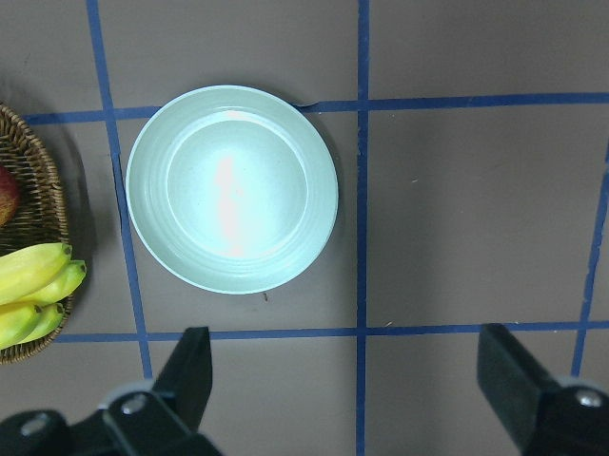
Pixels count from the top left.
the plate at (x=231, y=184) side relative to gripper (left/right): left
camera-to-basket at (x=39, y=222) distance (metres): 0.435
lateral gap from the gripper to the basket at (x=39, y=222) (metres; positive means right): -0.285
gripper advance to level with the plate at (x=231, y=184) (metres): 0.278
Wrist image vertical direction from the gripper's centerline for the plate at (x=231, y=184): up
